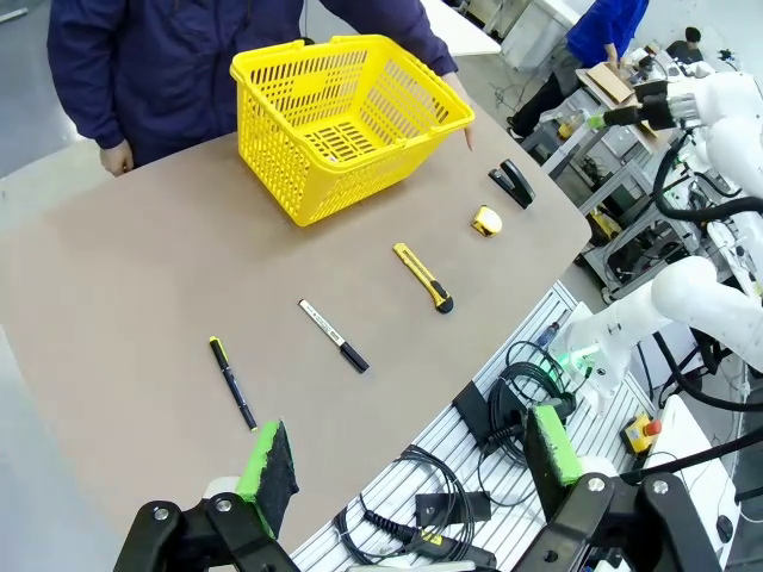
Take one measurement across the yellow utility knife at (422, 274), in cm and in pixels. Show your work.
Physical size ≈ 14.0 cm
Endpoints: (400, 243), (449, 310)
Apparent size = √((449 - 400)² + (310 - 243)²) = 83 px
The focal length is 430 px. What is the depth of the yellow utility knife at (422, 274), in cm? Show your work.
Depth = focal length · physical size / apparent size = 430 · 14.0 / 83 = 72.5 cm
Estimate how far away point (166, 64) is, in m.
0.562
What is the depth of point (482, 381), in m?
0.860
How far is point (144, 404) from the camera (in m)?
0.467
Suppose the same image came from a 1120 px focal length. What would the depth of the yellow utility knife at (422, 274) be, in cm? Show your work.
Depth = focal length · physical size / apparent size = 1120 · 14.0 / 83 = 188.9 cm
